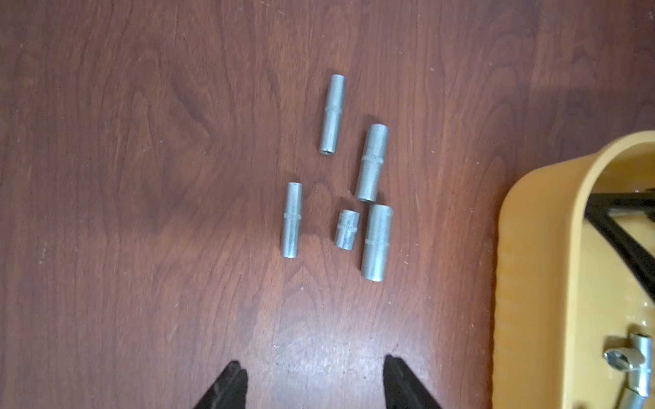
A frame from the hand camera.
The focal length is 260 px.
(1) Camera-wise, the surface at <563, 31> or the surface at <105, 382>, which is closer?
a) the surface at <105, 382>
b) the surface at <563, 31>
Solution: a)
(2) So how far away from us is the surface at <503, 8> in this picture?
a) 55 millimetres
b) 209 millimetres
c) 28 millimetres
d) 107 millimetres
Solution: b)
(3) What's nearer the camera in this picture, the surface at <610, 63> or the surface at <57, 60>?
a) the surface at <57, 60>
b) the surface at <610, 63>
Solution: a)
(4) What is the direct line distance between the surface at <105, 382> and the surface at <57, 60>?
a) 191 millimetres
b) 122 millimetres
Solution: a)
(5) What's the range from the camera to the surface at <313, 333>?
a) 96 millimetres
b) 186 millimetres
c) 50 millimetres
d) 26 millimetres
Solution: b)
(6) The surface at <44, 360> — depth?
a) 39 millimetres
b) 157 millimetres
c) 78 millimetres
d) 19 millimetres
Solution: b)
